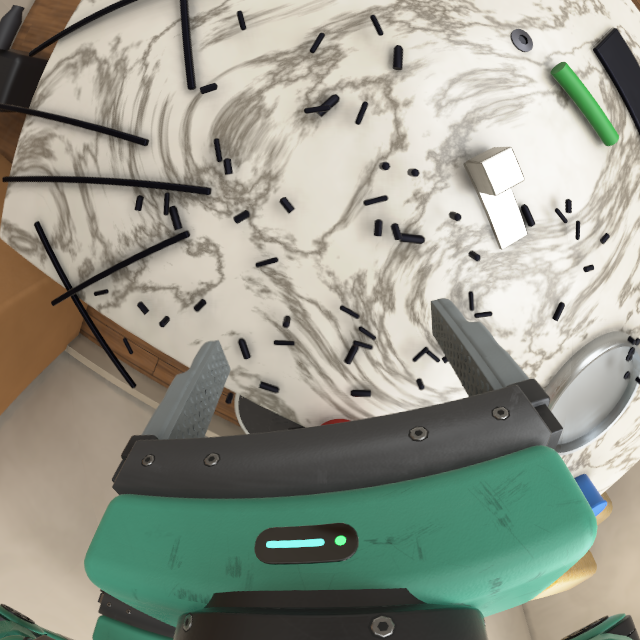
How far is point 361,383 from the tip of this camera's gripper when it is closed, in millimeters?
348

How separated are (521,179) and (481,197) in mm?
63

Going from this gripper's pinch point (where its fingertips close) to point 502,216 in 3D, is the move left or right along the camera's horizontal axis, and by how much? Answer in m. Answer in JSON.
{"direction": "right", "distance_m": 0.239}

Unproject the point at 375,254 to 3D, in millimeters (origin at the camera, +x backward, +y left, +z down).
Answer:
(-402, -71, -84)

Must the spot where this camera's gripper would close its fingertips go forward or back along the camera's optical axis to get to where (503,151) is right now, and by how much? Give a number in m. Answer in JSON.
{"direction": "forward", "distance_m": 0.123}

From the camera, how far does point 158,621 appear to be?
0.129 metres

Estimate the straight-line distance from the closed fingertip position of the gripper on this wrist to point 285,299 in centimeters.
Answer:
27.4

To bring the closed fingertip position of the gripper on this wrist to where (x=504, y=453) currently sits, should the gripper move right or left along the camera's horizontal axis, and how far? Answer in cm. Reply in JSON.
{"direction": "right", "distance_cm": 3.7}

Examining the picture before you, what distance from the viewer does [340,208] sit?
376 millimetres

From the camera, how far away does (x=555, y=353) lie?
472 mm

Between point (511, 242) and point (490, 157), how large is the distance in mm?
136

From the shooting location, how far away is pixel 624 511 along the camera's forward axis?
4.082ft

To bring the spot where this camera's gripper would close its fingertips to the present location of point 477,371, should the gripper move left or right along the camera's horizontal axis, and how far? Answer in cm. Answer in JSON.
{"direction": "right", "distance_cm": 5.2}

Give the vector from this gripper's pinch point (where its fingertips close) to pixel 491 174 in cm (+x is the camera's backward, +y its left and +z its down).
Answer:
(-13.6, -19.0, -17.2)

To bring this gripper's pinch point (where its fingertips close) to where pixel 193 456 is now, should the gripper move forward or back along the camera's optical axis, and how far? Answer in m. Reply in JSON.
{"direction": "back", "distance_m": 0.091}

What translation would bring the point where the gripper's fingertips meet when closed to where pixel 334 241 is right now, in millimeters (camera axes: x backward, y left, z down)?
(-230, -15, -107)

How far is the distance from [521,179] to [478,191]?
6.2 cm

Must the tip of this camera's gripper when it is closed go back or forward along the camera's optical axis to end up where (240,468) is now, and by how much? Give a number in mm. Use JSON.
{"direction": "back", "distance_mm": 96}

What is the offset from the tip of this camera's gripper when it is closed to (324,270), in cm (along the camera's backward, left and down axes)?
(-24.8, -0.3, -7.3)

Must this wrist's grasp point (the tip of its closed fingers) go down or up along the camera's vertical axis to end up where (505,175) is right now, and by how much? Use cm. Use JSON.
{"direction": "up", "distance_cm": 17.4}
